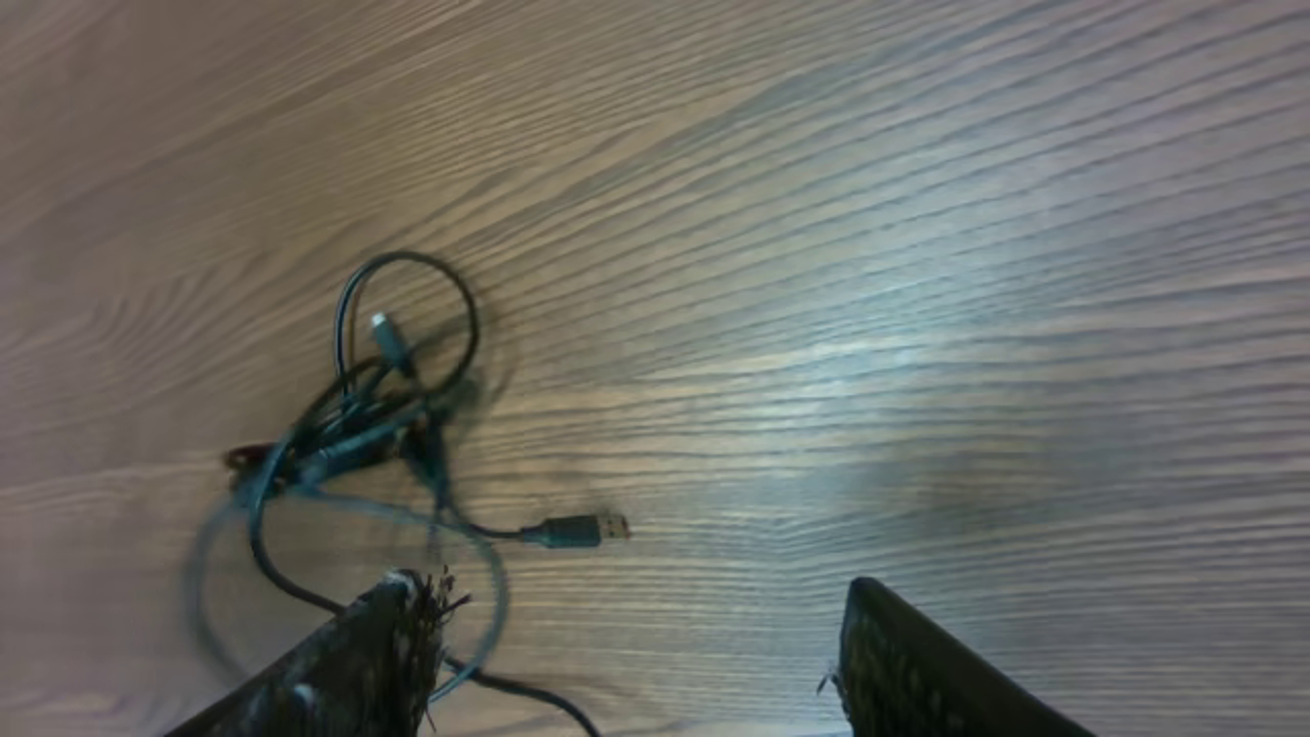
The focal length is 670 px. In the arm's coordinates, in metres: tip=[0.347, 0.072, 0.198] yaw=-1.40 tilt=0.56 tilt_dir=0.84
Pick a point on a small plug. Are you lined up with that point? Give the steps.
Small plug: pixel (584, 531)
Where the gripper would land: (824, 447)
Error right in the image ≈ -0.115 m
Error up in the image ≈ -0.046 m
Image right, in the arm's axes = (cos(yaw), sin(yaw)) = (cos(-1.40), sin(-1.40)) = (0.170, -0.985)
Image up, in the arm's axes = (-sin(yaw), cos(yaw)) = (0.985, 0.170)
Move = error right · image right + error up · image up = -0.115 · (0.170, -0.985) + (-0.046) · (0.985, 0.170) = (-0.065, 0.105) m
New position = tip + move = (0.347, 0.072) + (-0.065, 0.105) = (0.282, 0.177) m
Distance to move = √((-0.065)² + 0.105²) = 0.123 m
Lined up (within 0.02 m)? 0.123 ≥ 0.02, so no
